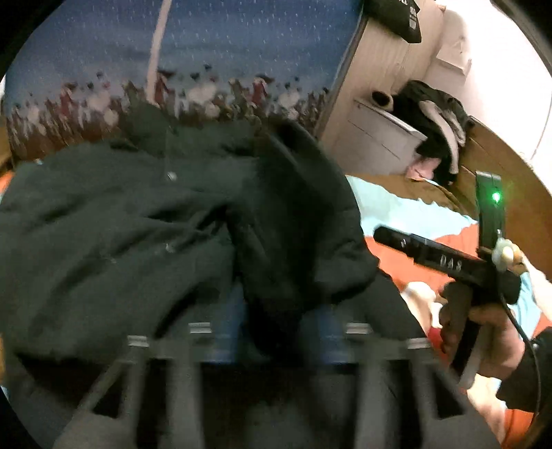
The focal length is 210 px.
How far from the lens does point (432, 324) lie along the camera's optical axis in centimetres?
26.7

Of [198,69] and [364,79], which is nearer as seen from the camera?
[198,69]

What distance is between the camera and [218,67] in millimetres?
527

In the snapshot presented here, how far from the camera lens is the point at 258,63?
1.874ft

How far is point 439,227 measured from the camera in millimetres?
477

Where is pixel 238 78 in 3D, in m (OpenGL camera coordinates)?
(-0.136, 0.540, -0.588)

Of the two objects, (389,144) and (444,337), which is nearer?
(444,337)

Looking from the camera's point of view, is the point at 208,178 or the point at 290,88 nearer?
the point at 208,178

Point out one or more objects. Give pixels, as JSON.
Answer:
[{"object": "black padded jacket", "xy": [138, 224]}]

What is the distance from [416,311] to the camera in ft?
0.87

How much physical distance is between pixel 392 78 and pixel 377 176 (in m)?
0.81

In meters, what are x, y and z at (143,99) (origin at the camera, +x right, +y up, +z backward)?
(-0.439, 0.436, -0.485)

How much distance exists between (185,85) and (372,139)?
83.9 cm

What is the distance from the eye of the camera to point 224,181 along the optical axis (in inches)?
10.93

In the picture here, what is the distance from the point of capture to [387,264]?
1.048 ft

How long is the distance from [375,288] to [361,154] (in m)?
0.90

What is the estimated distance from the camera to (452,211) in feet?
1.93

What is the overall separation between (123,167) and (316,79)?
33.95 inches
